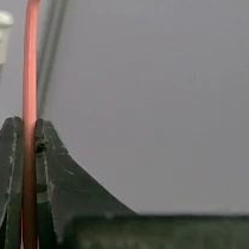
distance camera the point at [11, 56]
Give it in inches.
Answer: 35.4
Which is further off, the point at [175, 18] or the point at [70, 151]?
Answer: point at [70, 151]
The point at [144, 19] and the point at [83, 73]: distance? Give it in inches.
Answer: 6.7
